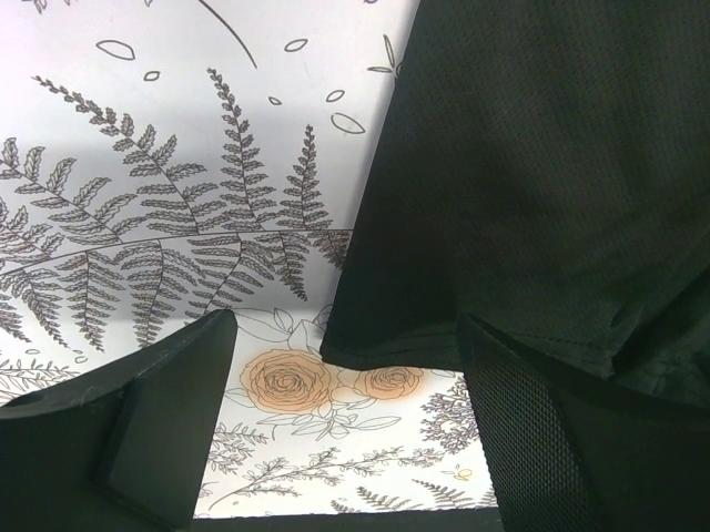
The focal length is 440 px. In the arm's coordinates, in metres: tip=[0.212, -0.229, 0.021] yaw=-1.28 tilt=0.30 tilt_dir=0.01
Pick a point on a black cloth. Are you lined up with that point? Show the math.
Black cloth: pixel (536, 200)
Where the gripper would land: (341, 317)
Offset right in the picture ≈ 0.059 m
Offset up in the picture ≈ 0.044 m
Picture right, in the arm's axes = (cos(yaw), sin(yaw)) = (cos(-1.28), sin(-1.28)) = (0.287, -0.958)
Picture up, in the arm's axes = (-sin(yaw), cos(yaw)) = (0.958, 0.287)
Move = offset right * picture right + offset up * picture up = 0.059 * (0.287, -0.958) + 0.044 * (0.958, 0.287) = (0.059, -0.044) m
New position = tip + move = (0.212, -0.229) + (0.059, -0.044) = (0.271, -0.273) m
Length of the move = sqrt(0.059^2 + (-0.044)^2) = 0.074 m
Lined up (within 0.02 m)? 0.074 >= 0.02, so no
